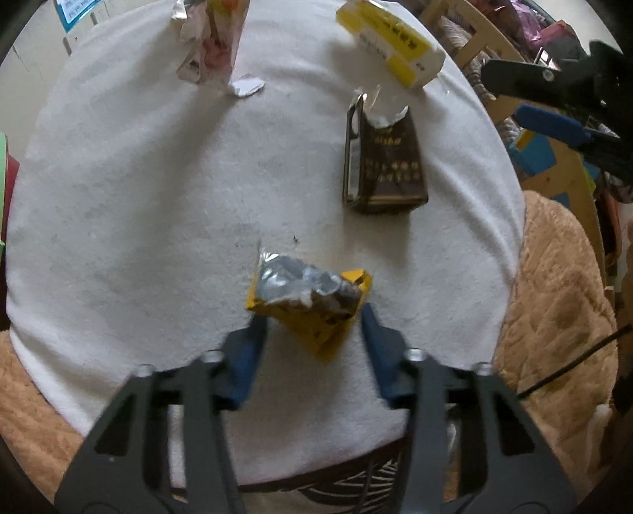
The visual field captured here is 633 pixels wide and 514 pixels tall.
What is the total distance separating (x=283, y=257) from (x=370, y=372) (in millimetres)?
89

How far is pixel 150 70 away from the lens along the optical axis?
4.95 inches

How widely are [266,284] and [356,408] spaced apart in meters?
0.099

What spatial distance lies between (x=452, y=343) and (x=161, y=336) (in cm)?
18.4

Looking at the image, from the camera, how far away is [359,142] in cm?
12.8

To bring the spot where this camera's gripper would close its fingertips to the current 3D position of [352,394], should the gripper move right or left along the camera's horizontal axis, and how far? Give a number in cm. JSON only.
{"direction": "right", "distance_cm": 2.2}

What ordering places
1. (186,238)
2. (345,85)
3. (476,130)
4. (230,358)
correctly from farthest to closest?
(476,130) → (345,85) → (186,238) → (230,358)

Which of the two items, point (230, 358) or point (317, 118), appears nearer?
point (230, 358)

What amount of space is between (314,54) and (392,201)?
0.505ft

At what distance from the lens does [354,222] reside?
0.140m

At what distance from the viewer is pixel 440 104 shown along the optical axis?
0.617 ft

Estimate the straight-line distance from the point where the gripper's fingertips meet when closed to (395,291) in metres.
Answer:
0.049

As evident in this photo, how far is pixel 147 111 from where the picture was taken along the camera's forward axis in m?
0.121

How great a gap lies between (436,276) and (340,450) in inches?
5.16

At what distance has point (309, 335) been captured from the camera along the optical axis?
0.105 m

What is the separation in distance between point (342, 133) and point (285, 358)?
0.468 ft

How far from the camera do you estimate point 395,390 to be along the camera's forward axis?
0.066m

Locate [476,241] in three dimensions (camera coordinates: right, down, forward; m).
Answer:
(0.128, -0.005, 0.164)

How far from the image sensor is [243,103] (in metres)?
0.139

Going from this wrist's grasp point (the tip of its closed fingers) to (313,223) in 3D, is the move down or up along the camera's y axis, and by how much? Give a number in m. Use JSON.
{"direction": "up", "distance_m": 0.049}

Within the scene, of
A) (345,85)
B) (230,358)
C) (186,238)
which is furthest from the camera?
(345,85)

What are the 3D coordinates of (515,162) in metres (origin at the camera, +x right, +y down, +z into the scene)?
(0.344, -0.147, 0.292)

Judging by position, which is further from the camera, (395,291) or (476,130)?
(476,130)

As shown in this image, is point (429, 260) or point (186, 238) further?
point (429, 260)

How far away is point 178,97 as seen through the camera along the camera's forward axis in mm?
128

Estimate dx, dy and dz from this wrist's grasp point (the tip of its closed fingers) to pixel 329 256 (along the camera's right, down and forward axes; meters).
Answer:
(0.008, -0.030, 0.003)

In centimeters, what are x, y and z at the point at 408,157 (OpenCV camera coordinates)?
(5.5, -5.4, 13.0)
